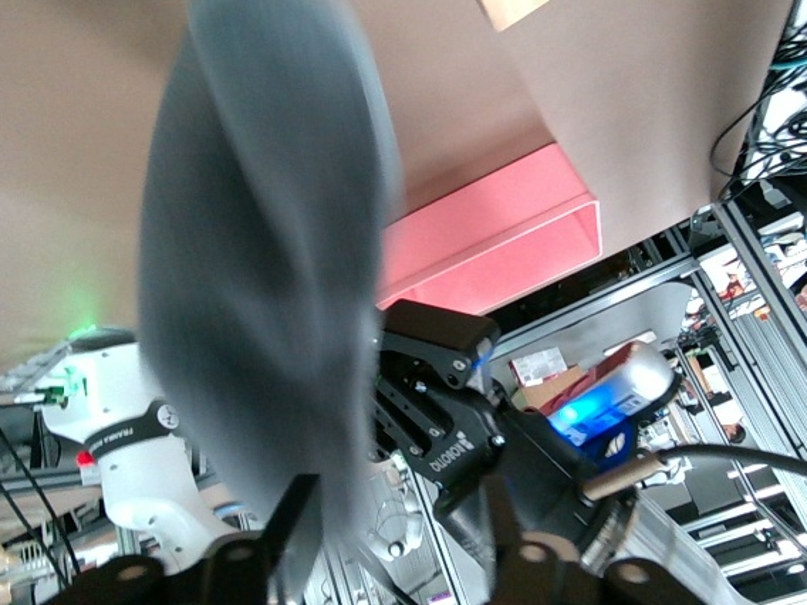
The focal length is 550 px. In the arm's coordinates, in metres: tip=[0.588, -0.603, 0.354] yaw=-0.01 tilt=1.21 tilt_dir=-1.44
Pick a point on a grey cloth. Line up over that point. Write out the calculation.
Grey cloth: at (276, 169)
Where the gripper would land: (296, 196)
Offset right in the picture ~ -0.004 m
Offset up in the picture ~ -0.002 m
Picture right, in the arm's axes = (cos(yaw), sin(yaw)) = (cos(-0.01), sin(-0.01)) = (1.000, -0.010)
Picture up, in the arm's axes = (-sin(yaw), cos(yaw)) = (0.010, 1.000)
Move = offset right * picture right + offset up * picture up = -0.004 * (1.000, -0.010) + (-0.002) * (0.010, 1.000) = (-0.004, -0.002) m
Goal = tip + move = (0.588, -0.603) + (-0.004, -0.002) = (0.584, -0.605) m
Length of the move = sqrt((-0.004)**2 + (-0.002)**2) = 0.004 m
Already lined up (within 0.02 m)? 0.004 < 0.02, so yes
